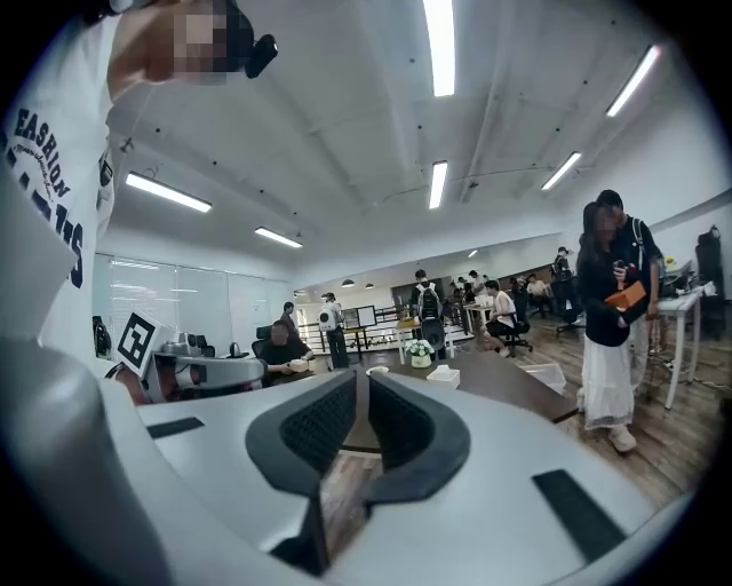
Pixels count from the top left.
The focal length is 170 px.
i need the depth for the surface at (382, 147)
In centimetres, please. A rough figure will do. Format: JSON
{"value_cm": 248}

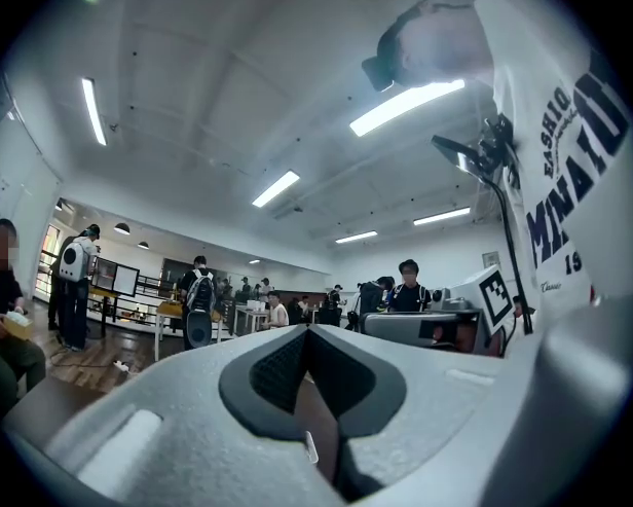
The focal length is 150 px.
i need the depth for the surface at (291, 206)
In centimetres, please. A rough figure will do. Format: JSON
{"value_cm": 400}

